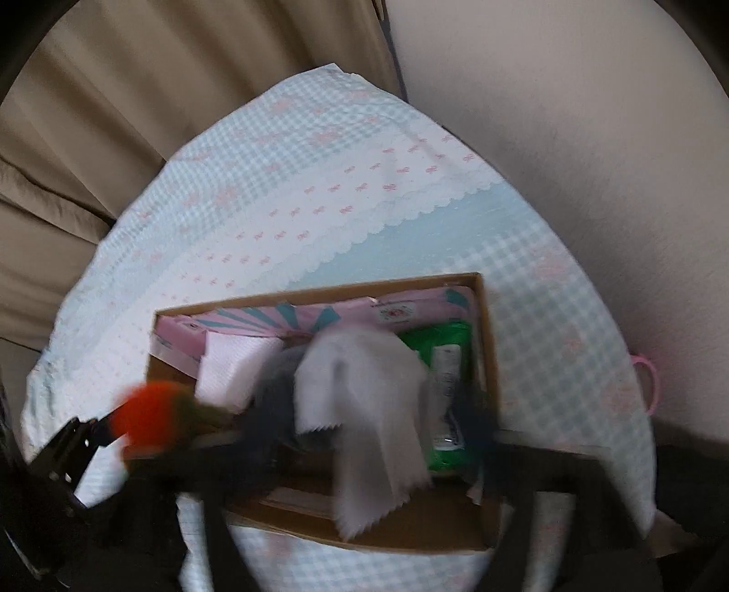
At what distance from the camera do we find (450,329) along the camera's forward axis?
0.209 meters

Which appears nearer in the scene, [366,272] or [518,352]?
[518,352]

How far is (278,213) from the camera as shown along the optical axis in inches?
14.34

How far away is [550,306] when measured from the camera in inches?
9.20

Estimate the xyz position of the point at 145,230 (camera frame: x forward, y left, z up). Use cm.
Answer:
(49.3, 51.8, 19.2)

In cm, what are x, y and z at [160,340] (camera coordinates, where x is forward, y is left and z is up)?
(24.5, 22.2, -3.2)

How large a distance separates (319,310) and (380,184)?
21.0 cm

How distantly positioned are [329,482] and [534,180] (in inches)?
20.73

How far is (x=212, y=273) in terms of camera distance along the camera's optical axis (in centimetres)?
36.9

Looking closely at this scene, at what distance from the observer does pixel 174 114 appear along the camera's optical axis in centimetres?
48.2

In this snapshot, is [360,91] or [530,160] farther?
[360,91]

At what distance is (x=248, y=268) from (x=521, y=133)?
476 mm

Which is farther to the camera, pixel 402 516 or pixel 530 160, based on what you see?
pixel 530 160

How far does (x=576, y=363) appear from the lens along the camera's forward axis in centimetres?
20.7

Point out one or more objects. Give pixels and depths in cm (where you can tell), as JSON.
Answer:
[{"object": "green packet", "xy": [449, 346], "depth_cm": 20.2}, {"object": "white cloth", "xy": [365, 401]}]

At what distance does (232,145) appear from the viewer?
439 mm

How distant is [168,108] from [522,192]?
2.873 ft

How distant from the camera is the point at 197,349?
28.7 cm
